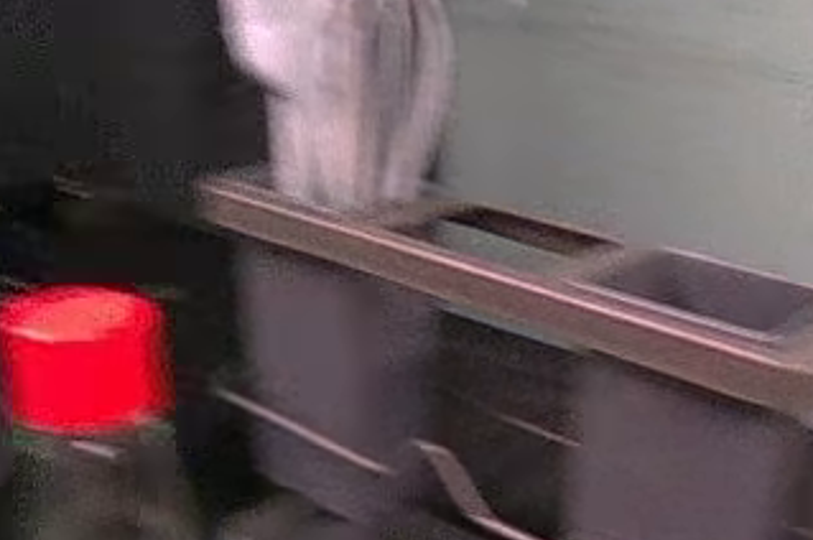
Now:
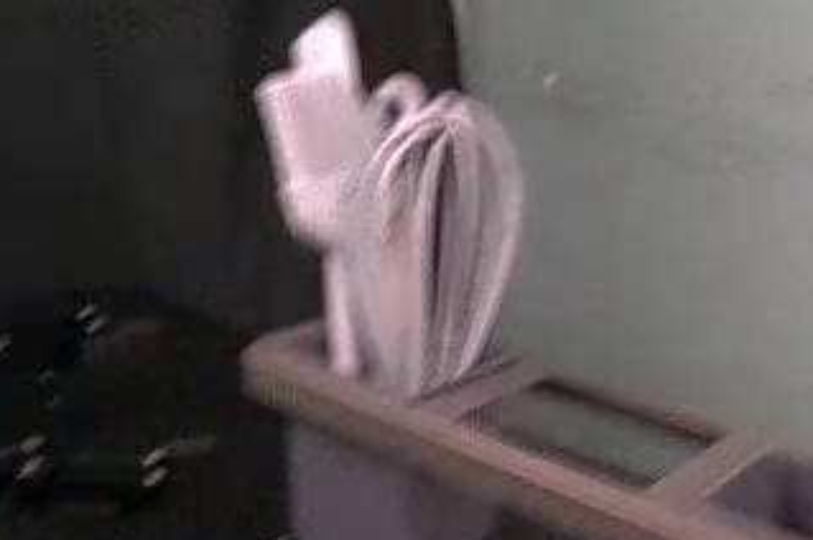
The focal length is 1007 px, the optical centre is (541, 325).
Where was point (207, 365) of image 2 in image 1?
[178, 258]
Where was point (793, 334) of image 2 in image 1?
[738, 242]
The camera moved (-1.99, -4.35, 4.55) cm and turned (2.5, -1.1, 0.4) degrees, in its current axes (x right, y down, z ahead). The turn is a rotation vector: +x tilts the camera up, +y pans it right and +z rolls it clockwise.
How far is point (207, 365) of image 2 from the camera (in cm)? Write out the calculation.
Match in image 1: (178, 258)
Lens distortion: small
With the camera's turn undone = (178, 258) rotated by (-2.5, 1.1, -0.4) degrees = (200, 305)
Parallax in y = 305 − 365 = -60 px
Pixels from centre = 305 − 325 = -20 px
Depth = (focal length × move down − pixels from centre × move ahead) / parallax = (1007 × (-4.35) − (-20) × 4.55) / (-60) = (-4380.45 − (-91)) / (-60) = -4289.45 / (-60) = 71.5 cm
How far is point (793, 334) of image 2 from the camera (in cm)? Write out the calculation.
Match in image 1: (738, 242)
Lens distortion: small
With the camera's turn undone = (738, 242) rotated by (-2.5, 1.1, -0.4) degrees = (757, 284)
Parallax in y = 284 − 334 = -50 px
Pixels from centre = 284 − 325 = -41 px
Depth = (focal length × move down − pixels from centre × move ahead) / parallax = (1007 × (-4.35) − (-41) × 4.55) / (-50) = (-4380.45 − (-186.55)) / (-50) = -4193.9 / (-50) = 83.9 cm
